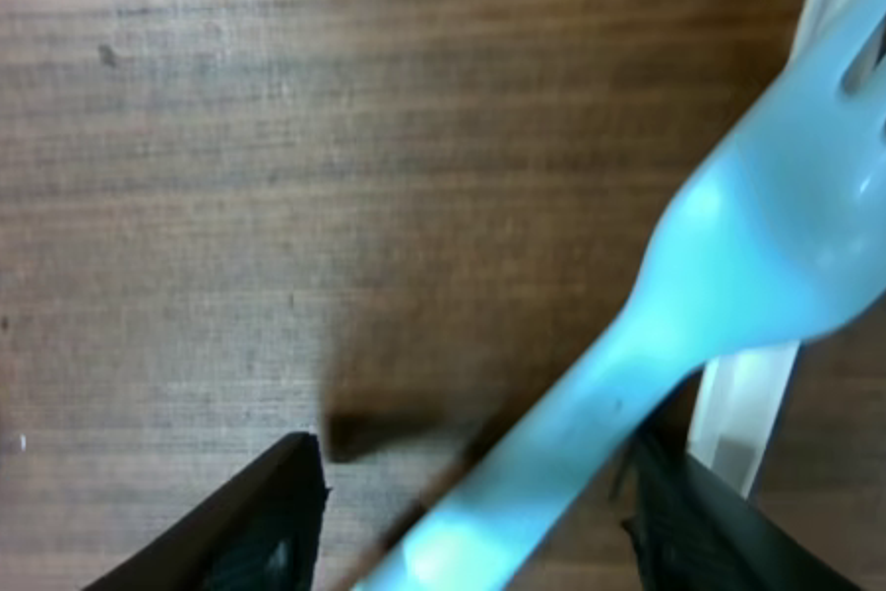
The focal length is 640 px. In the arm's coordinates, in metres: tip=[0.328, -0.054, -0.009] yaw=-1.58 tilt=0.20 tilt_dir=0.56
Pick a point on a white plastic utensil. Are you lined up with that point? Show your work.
White plastic utensil: pixel (812, 205)
Where the gripper would land: (477, 464)
Offset right in the picture ≈ 0.039 m
Offset up in the picture ≈ 0.042 m
Picture right, in the arm's axes = (cos(yaw), sin(yaw)) = (cos(-1.58), sin(-1.58)) = (-0.009, -1.000)
Picture up, in the arm's axes = (-sin(yaw), cos(yaw)) = (1.000, -0.009)
Move = offset right * picture right + offset up * picture up = 0.039 * (-0.009, -1.000) + 0.042 * (1.000, -0.009) = (0.042, -0.039) m
Goal = tip + move = (0.328, -0.054) + (0.042, -0.039) = (0.370, -0.093) m
Length of the move = sqrt(0.042^2 + (-0.039)^2) = 0.057 m
Lined up (within 0.02 m)? 0.057 >= 0.02, so no
